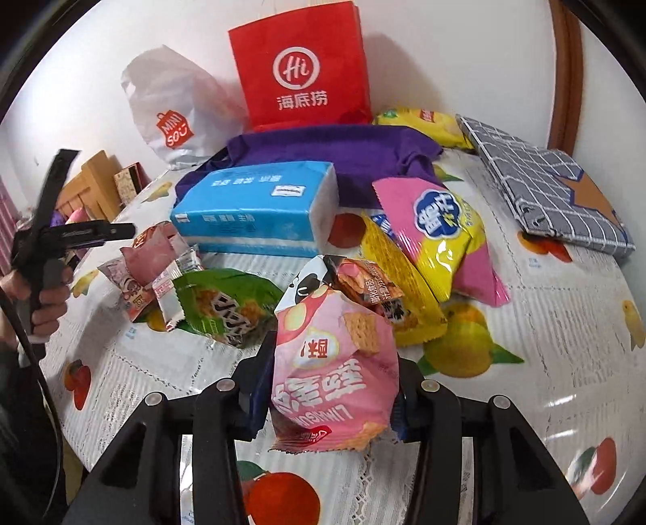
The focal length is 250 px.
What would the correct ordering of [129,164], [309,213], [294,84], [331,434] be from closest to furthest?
[331,434], [309,213], [294,84], [129,164]

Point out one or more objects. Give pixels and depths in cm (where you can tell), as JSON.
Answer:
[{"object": "blue tissue pack", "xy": [259, 202], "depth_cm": 19.1}, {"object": "red paper bag", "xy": [303, 69], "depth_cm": 31.3}, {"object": "desk", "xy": [525, 404]}, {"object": "pink biscuit packet", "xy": [335, 364], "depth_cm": 7.3}]

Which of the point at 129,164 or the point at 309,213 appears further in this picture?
the point at 129,164

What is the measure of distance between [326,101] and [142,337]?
432 millimetres

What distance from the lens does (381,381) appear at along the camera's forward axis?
0.07 meters

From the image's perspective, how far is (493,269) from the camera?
179 mm

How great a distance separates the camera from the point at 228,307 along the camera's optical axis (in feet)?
0.47

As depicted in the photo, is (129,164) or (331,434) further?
(129,164)

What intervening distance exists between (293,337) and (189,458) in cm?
13.5

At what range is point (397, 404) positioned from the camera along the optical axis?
74 mm

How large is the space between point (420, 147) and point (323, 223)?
0.740 feet

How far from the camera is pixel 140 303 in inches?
7.67

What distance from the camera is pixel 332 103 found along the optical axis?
1.170 ft

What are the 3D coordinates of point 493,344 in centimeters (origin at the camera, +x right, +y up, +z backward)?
(11.8, -4.9, -14.4)

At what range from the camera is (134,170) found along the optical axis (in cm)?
64.6

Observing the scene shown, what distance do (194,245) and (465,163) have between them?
0.39 metres

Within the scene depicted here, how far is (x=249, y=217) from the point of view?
0.19 metres

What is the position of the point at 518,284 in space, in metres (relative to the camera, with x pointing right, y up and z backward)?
(0.166, -0.008, -0.171)
